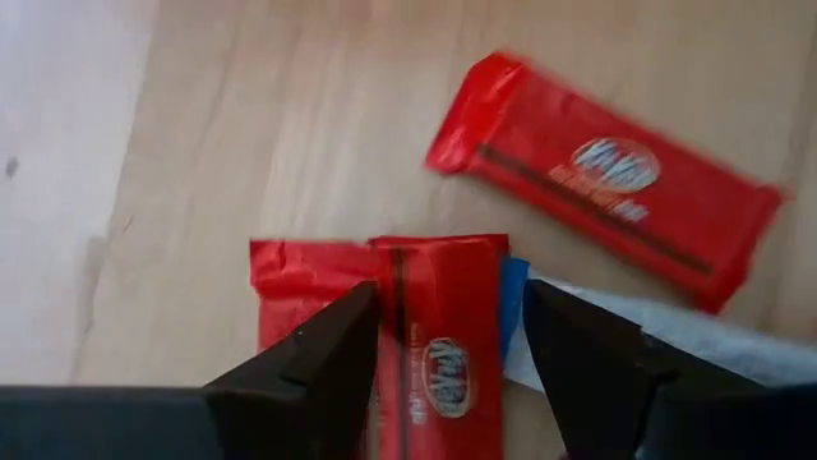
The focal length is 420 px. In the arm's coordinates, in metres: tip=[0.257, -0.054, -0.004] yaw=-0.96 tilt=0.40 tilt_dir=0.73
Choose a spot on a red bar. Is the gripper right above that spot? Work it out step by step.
Red bar: at (434, 345)
Spot straight below the gripper: (450, 306)
Gap right in the image ≈ -0.004 m
Gap up in the image ≈ -0.009 m
Image right, in the arm's axes = (cos(yaw), sin(yaw)) = (cos(-0.96), sin(-0.96)) = (0.574, -0.819)
Image up, in the arm's axes = (-sin(yaw), cos(yaw)) = (0.819, 0.574)
Move = gap right · image right + gap up · image up = -0.004 · (0.574, -0.819) + (-0.009) · (0.819, 0.574) = (-0.010, -0.002) m
New position = tip + move = (0.257, -0.054) + (-0.010, -0.002) = (0.247, -0.056) m
Distance to move = √((-0.010)² + (-0.002)²) = 0.010 m
Lined up (within 0.02 m)? 0.010 < 0.02, so yes
